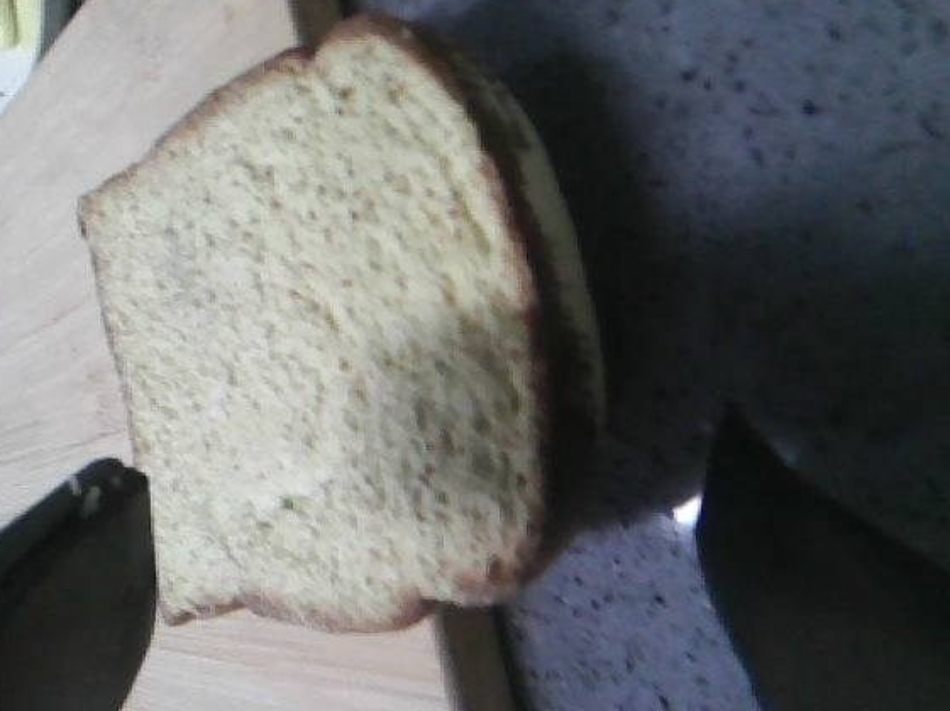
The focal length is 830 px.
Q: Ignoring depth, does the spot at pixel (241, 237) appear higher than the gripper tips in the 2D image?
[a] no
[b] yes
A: [b]
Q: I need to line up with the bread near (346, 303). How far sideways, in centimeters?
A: Left by 1.4 centimeters
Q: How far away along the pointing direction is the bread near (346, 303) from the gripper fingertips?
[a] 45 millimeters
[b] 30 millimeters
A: [a]
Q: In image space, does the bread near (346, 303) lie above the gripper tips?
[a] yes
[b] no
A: [a]
